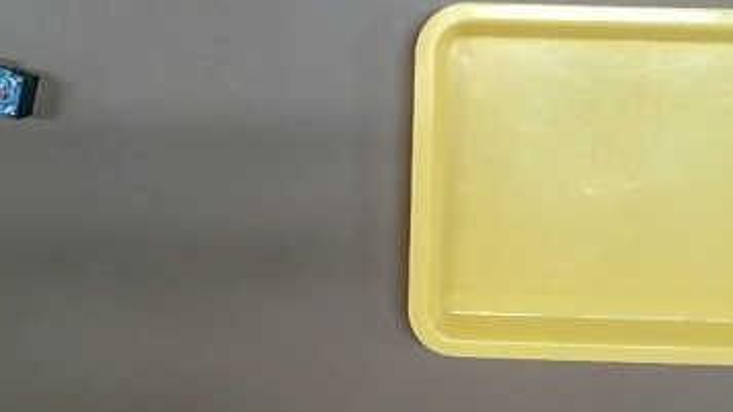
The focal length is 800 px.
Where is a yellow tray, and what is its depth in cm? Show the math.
Location: (639, 189)
Endpoints: (642, 359), (652, 9)
Span in the image = sqrt((652 - 642)^2 + (359 - 9)^2) = 350 px
True span ≈ 26.3 cm
Distance from the camera = focal length * true span / span in the image = 800 * 26.3 / 350 = 60.1 cm
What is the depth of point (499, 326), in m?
0.61
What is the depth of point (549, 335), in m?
0.61
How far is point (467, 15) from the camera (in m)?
0.57
